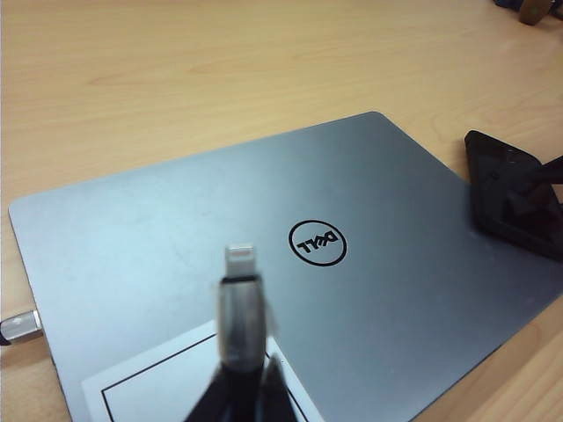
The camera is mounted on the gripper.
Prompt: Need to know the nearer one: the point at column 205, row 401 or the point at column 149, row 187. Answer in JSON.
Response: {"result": "point at column 205, row 401"}

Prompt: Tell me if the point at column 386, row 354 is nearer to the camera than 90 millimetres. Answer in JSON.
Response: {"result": false}

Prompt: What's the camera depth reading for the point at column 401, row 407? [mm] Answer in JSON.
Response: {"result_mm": 205}

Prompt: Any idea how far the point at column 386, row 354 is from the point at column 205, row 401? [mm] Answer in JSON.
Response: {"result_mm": 165}

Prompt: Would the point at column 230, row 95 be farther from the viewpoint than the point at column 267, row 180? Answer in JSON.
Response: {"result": true}

